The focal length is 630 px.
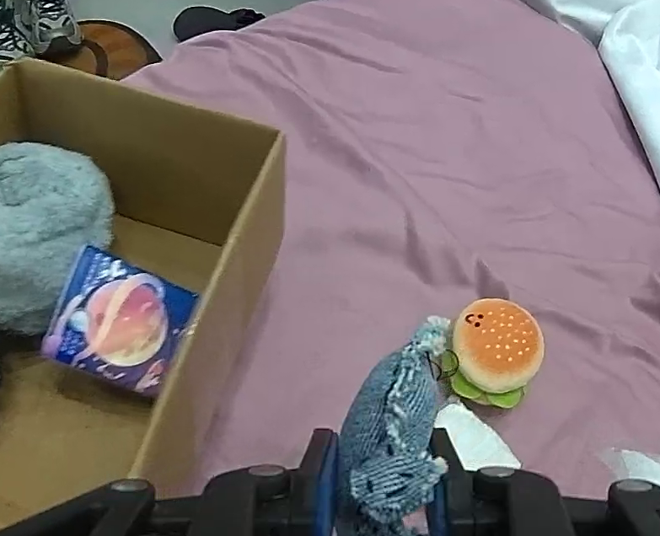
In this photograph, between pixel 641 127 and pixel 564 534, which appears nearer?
pixel 564 534

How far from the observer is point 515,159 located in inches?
17.36

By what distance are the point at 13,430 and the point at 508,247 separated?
301 mm

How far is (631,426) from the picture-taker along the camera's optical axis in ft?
1.03

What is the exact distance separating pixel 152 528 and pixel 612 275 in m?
0.37

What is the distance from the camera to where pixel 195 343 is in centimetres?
21.0

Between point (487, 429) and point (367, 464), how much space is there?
0.567ft

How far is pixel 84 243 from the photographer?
260mm

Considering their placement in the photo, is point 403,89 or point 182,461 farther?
point 403,89

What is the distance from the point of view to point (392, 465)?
0.12 m

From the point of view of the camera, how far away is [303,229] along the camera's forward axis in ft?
1.19

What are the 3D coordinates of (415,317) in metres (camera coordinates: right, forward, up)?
(0.047, 0.339, -0.027)

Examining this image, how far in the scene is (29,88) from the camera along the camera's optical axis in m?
0.28

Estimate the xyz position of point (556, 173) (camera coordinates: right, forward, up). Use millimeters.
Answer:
(167, 442, 72)

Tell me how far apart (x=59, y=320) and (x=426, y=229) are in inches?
8.35

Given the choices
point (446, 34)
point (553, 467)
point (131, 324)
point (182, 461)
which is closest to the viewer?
point (182, 461)

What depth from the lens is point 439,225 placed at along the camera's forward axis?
368 millimetres

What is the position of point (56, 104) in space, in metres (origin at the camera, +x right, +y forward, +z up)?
(-0.139, 0.289, 0.083)

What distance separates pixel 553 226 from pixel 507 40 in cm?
22.8

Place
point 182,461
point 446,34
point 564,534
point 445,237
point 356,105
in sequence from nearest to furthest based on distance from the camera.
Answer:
point 564,534
point 182,461
point 445,237
point 356,105
point 446,34

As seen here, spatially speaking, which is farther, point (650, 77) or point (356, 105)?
point (650, 77)

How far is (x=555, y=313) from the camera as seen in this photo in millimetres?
353

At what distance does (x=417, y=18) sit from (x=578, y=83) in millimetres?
158
